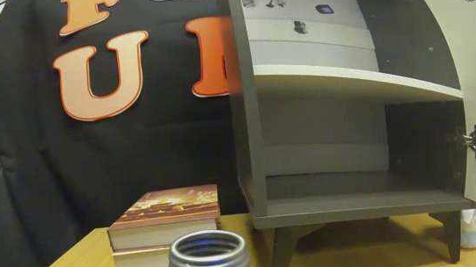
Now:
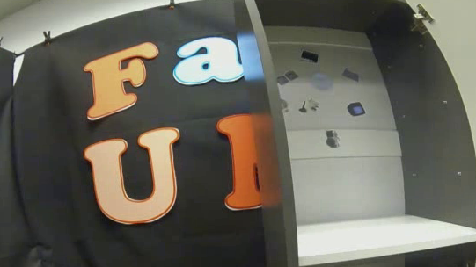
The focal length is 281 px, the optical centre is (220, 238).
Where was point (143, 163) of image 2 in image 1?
[110, 63]
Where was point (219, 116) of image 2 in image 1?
[188, 19]
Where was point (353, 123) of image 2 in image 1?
[322, 18]
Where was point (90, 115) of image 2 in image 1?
[62, 32]
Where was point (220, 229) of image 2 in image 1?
[186, 118]
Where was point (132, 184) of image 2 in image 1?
[98, 83]
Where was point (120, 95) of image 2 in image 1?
[93, 14]
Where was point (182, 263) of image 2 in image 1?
[146, 160]
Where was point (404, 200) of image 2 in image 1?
hidden
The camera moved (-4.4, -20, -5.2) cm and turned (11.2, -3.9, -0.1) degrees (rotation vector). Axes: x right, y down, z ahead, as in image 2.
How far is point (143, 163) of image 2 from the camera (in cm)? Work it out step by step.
Same point in image 1: (110, 63)
Lens distortion: too large to triangulate
Estimated depth ≈ 85.5 cm
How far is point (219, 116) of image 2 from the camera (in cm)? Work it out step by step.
Same point in image 1: (188, 19)
Lens distortion: too large to triangulate
Estimated depth ≈ 81.0 cm
